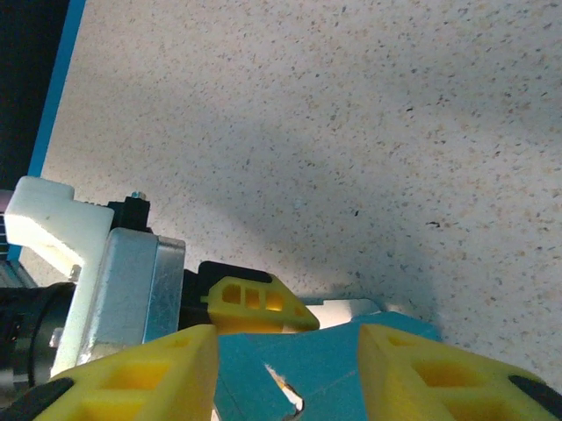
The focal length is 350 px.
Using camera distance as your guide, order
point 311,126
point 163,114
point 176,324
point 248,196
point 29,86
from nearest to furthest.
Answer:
point 176,324, point 311,126, point 248,196, point 163,114, point 29,86

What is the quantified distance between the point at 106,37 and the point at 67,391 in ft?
1.69

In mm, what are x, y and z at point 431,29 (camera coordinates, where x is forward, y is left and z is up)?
(225, -99, 122)

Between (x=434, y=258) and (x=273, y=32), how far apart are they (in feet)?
0.75

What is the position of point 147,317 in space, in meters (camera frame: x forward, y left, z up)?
(0.099, 0.039, -0.030)

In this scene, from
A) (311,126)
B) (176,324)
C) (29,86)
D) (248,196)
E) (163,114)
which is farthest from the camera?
(29,86)

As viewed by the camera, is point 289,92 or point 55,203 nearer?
point 55,203

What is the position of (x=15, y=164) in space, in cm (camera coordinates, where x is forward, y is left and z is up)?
(57.7, 45.3, 8.4)

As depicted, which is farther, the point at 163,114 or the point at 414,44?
the point at 163,114

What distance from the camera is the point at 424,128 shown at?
0.22 metres

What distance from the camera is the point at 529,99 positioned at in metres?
0.19

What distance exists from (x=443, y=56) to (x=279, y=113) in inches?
5.03

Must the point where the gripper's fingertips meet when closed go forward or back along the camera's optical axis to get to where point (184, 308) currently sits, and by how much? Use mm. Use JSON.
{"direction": "forward", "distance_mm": 64}

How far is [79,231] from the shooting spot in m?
0.10

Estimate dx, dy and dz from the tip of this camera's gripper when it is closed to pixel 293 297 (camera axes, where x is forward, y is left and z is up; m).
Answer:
(0.091, -0.005, -0.010)

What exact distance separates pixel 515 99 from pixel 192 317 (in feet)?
0.70

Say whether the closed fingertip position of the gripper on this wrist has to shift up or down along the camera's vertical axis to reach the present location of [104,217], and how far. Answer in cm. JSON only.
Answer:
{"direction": "up", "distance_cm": 3.4}

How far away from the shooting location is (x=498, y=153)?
0.654 feet

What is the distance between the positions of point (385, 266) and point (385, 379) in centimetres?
16.8

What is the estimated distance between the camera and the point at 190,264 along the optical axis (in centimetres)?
33.5

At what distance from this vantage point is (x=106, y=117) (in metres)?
0.44

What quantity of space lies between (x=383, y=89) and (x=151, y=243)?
0.650ft

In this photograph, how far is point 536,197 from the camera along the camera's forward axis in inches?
7.40

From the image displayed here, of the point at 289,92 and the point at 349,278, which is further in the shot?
the point at 289,92

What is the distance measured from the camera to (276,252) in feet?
0.92

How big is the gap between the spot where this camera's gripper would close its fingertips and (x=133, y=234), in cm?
5.8

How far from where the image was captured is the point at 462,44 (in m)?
0.21
